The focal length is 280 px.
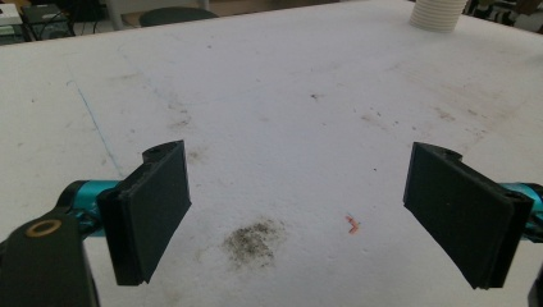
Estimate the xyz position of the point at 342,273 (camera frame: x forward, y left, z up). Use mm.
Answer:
(130, -33, -56)

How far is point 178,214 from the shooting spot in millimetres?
91

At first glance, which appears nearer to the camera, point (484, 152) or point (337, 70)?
point (484, 152)

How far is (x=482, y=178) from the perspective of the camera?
7.5cm

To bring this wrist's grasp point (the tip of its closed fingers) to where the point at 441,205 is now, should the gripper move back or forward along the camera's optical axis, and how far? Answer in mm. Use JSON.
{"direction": "back", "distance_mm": 27}

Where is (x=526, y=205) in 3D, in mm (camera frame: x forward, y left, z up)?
(62, -57, -12)

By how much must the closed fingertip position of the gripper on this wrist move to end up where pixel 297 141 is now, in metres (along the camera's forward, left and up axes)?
(0.092, -0.010, 0.017)

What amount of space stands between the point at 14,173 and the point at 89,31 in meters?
1.76

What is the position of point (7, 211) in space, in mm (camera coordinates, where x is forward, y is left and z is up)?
(143, 137, -30)

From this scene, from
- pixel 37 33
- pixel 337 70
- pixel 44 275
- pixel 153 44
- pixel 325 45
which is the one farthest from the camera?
pixel 37 33

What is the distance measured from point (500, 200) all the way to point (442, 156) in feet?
0.08

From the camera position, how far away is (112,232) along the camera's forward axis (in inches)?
2.50

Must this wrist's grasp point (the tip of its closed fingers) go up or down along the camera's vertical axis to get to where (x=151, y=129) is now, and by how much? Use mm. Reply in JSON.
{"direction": "up", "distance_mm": 25}

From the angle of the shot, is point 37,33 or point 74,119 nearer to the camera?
point 74,119

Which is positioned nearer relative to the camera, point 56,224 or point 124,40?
point 56,224

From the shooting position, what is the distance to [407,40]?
41.8 centimetres

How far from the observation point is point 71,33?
4.274 feet

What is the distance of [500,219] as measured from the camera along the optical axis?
0.07 metres

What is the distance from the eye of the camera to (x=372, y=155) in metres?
0.20

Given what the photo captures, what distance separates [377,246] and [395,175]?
2.36 inches

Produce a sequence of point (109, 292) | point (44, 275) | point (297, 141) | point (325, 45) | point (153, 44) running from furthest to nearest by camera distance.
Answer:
point (325, 45) → point (153, 44) → point (297, 141) → point (109, 292) → point (44, 275)

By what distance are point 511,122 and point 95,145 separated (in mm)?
342

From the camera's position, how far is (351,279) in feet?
0.42

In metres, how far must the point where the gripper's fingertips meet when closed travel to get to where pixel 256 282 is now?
0.05

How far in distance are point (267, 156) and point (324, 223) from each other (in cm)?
6.2

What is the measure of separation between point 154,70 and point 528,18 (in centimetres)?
296.1

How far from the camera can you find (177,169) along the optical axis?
92 mm
